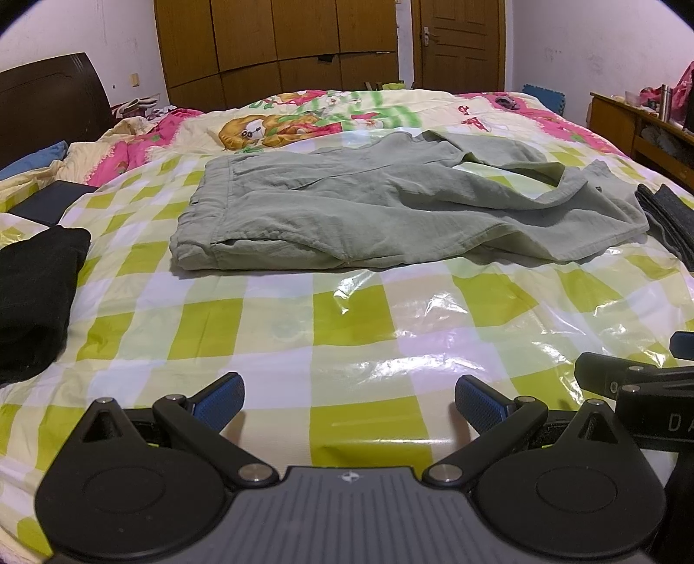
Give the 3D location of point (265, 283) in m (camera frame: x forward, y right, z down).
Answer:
(0.259, -0.069, -0.015)

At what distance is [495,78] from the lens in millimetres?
2235

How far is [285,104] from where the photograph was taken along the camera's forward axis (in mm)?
927

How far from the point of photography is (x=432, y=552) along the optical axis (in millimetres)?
39

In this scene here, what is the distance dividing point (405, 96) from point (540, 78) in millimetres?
2008

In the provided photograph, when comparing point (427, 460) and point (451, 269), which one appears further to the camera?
point (451, 269)

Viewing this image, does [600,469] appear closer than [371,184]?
Yes

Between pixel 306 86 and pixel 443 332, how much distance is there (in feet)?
7.378

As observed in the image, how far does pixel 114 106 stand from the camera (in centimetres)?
108.0

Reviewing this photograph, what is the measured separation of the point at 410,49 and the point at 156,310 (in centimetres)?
290.1

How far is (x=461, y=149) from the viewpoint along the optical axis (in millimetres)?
510

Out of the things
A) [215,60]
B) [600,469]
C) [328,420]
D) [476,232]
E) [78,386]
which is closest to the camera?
[600,469]

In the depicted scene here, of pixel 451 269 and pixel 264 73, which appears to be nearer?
pixel 451 269

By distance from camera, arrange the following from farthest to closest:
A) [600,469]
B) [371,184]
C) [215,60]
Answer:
[215,60], [371,184], [600,469]

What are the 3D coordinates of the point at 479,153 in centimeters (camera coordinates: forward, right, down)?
(49.9, 23.1, -26.3)

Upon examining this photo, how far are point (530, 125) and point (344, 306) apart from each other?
81.3cm

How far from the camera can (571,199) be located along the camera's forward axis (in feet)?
1.059

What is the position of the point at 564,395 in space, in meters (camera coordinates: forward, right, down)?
(0.151, 0.123, 0.054)

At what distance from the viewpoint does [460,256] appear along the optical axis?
274mm

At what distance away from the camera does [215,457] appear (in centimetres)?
6.3

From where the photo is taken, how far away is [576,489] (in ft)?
0.148

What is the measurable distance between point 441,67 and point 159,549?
3097 mm

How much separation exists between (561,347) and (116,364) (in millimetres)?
323
